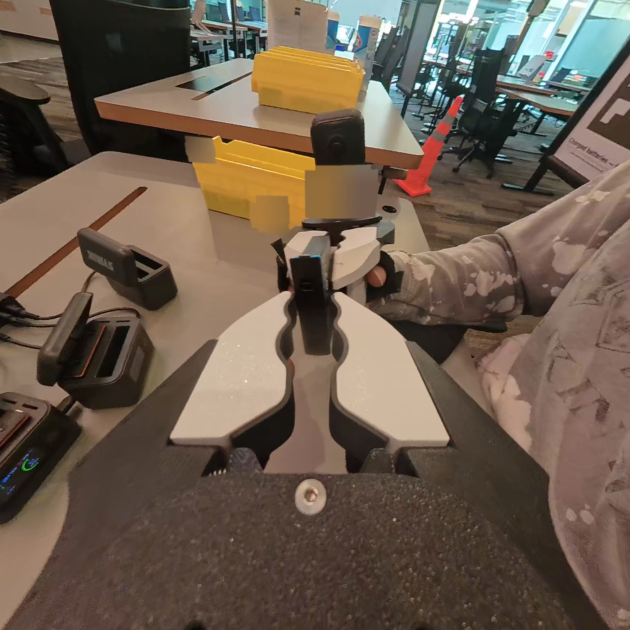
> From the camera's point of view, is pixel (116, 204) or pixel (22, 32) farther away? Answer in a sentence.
In terms of distance to the camera, between pixel (22, 32) and pixel (116, 204) the larger belongs to pixel (22, 32).
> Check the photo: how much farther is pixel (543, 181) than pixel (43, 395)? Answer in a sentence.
The extra depth of pixel (543, 181) over pixel (43, 395) is 287 centimeters.
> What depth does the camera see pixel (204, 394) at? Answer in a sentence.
The z-distance from the camera to pixel (204, 394) is 7 centimeters.
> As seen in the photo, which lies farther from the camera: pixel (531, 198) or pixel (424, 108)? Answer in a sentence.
Of pixel (531, 198) and pixel (424, 108), the one farther from the camera is pixel (424, 108).
